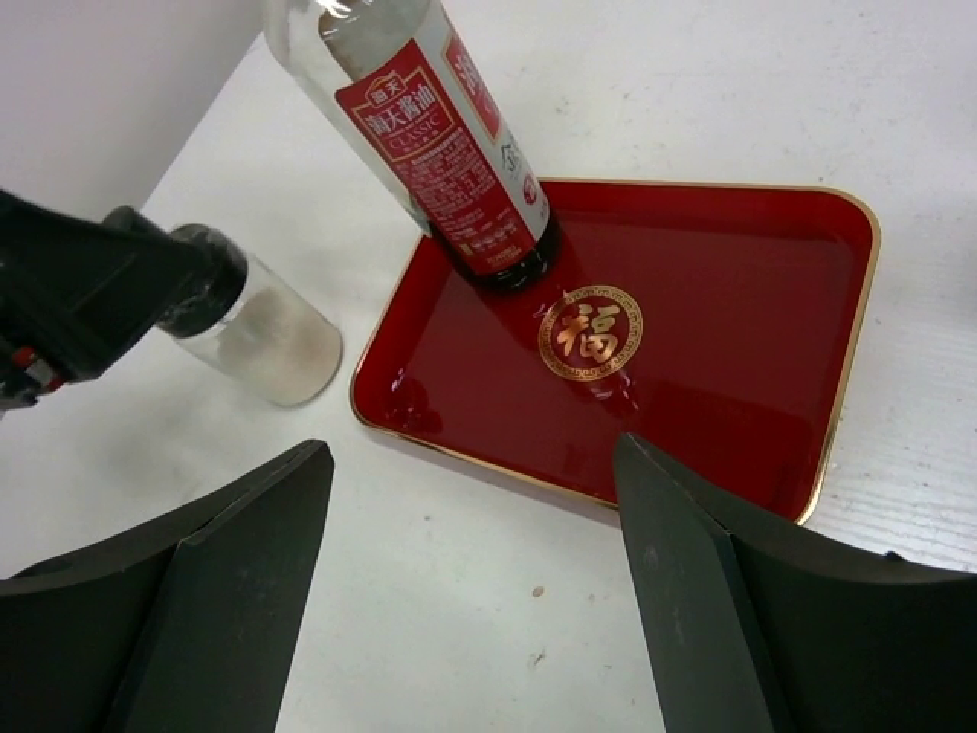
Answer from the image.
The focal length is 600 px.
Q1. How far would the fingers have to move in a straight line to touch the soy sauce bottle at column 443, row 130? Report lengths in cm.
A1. 14.7 cm

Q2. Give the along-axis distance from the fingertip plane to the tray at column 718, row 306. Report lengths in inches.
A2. 5.0 in

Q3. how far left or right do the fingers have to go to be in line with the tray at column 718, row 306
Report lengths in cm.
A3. Right 11.4 cm

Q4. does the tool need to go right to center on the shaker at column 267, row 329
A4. No

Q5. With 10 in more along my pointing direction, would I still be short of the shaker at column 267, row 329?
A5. No

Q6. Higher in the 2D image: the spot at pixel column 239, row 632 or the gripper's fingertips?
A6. The gripper's fingertips

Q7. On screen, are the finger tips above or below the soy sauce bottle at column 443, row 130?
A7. Below

